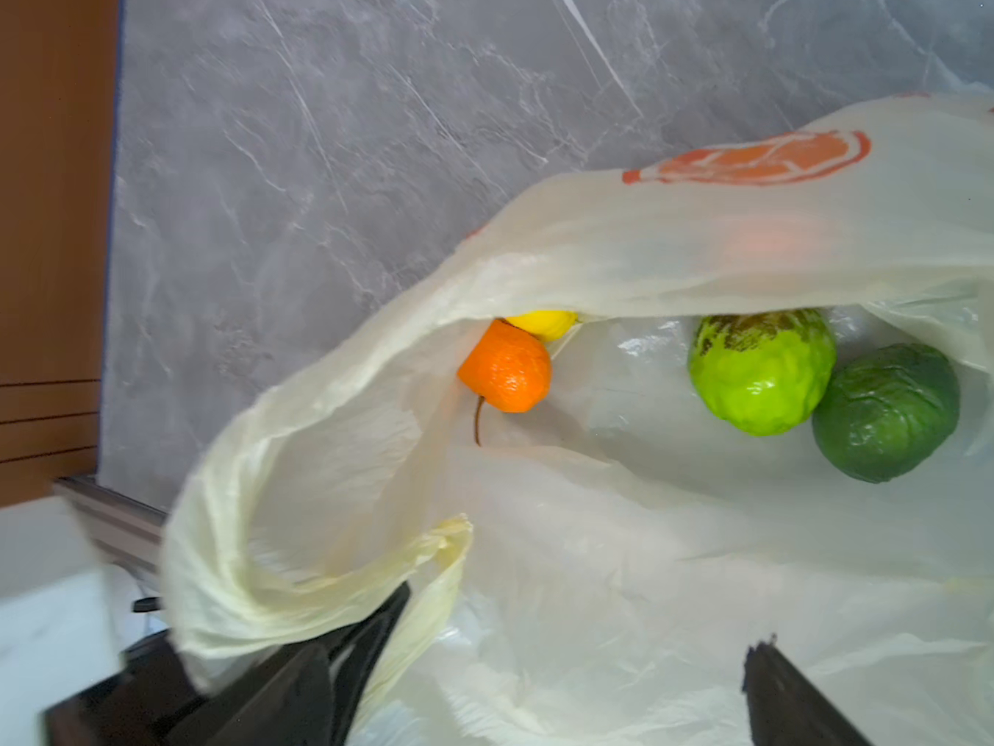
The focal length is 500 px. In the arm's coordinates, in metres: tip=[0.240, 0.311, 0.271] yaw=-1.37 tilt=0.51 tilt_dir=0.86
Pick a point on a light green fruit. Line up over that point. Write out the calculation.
Light green fruit: at (760, 371)
Where the gripper would land: (662, 439)
Offset right in the image ~ 0.054 m
Offset up in the image ~ 0.046 m
Image right, in the arm's axes = (cos(yaw), sin(yaw)) = (cos(-1.37), sin(-1.37)) = (0.199, -0.980)
Image up, in the arm's axes = (-sin(yaw), cos(yaw)) = (0.980, 0.199)
Move = offset right * image right + offset up * image up = 0.054 * (0.199, -0.980) + 0.046 * (0.980, 0.199) = (0.056, -0.044) m
Target = tip + move = (0.240, 0.311) + (0.056, -0.044) = (0.296, 0.267) m
Length of the move = sqrt(0.056**2 + (-0.044)**2) = 0.071 m
Lined up before moving (within 0.02 m)? 0.071 >= 0.02, so no
